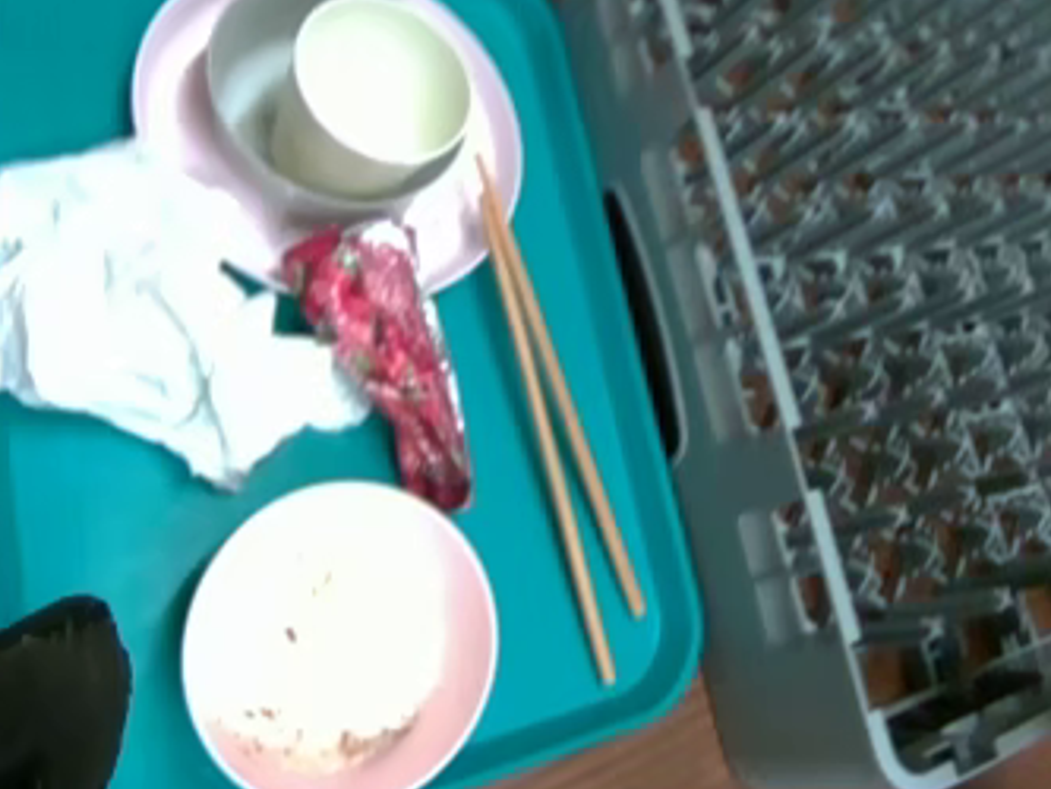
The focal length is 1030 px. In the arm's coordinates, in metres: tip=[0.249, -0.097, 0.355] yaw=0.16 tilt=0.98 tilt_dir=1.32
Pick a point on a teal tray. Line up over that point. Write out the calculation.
Teal tray: at (105, 525)
Where the gripper would land: (119, 709)
Error right in the image ~ -0.016 m
Error up in the image ~ 0.067 m
Image right, in the arm's axes = (cos(yaw), sin(yaw)) = (cos(0.16), sin(0.16)) = (0.987, 0.159)
Image up, in the arm's axes = (-sin(yaw), cos(yaw)) = (-0.159, 0.987)
Move = error right * image right + error up * image up = -0.016 * (0.987, 0.159) + 0.067 * (-0.159, 0.987) = (-0.026, 0.064) m
Target = tip + move = (0.249, -0.097) + (-0.026, 0.064) = (0.223, -0.033) m
Length of the move = sqrt((-0.026)**2 + 0.064**2) = 0.069 m
Lined up before moving (within 0.02 m)? 0.069 >= 0.02, so no
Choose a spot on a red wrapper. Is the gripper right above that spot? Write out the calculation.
Red wrapper: at (351, 272)
Where the gripper would land: (119, 709)
Error right in the image ~ 0.057 m
Error up in the image ~ 0.176 m
Image right, in the arm's axes = (cos(yaw), sin(yaw)) = (cos(0.16), sin(0.16)) = (0.987, 0.159)
Image up, in the arm's axes = (-sin(yaw), cos(yaw)) = (-0.159, 0.987)
Move = error right * image right + error up * image up = 0.057 * (0.987, 0.159) + 0.176 * (-0.159, 0.987) = (0.028, 0.183) m
Target = tip + move = (0.249, -0.097) + (0.028, 0.183) = (0.277, 0.086) m
Length of the move = sqrt(0.028**2 + 0.183**2) = 0.185 m
Lined up (within 0.02 m)? 0.185 >= 0.02, so no
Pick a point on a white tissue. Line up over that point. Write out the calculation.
White tissue: at (99, 323)
Where the gripper would land: (119, 709)
Error right in the image ~ -0.035 m
Error up in the image ~ 0.135 m
Image right, in the arm's axes = (cos(yaw), sin(yaw)) = (cos(0.16), sin(0.16)) = (0.987, 0.159)
Image up, in the arm's axes = (-sin(yaw), cos(yaw)) = (-0.159, 0.987)
Move = error right * image right + error up * image up = -0.035 * (0.987, 0.159) + 0.135 * (-0.159, 0.987) = (-0.056, 0.128) m
Target = tip + move = (0.249, -0.097) + (-0.056, 0.128) = (0.193, 0.031) m
Length of the move = sqrt((-0.056)**2 + 0.128**2) = 0.140 m
Lined up before moving (within 0.02 m)? 0.140 >= 0.02, so no
